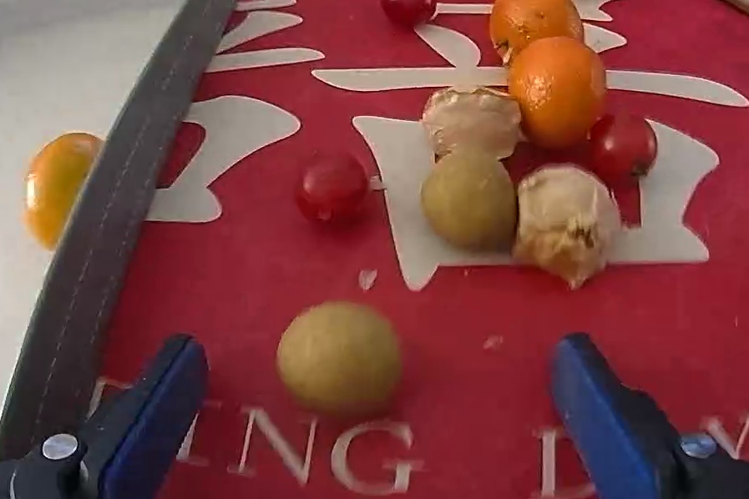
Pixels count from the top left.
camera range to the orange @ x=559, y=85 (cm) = 14.3
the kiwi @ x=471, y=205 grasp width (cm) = 2.5
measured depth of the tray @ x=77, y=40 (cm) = 22.6
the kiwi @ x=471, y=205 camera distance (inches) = 5.0
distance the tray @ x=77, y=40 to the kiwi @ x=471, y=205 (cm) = 22.2
